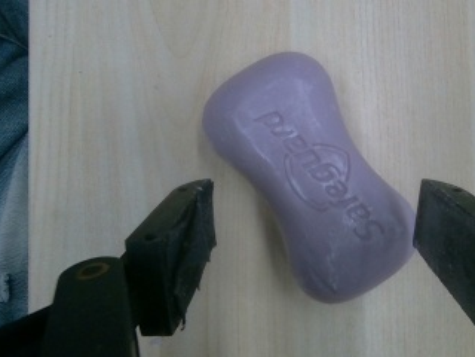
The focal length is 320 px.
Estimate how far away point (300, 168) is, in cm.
10.9
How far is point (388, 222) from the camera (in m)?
0.112
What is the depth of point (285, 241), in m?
0.119
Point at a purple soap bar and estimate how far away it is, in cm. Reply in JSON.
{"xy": [273, 128], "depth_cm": 10.9}
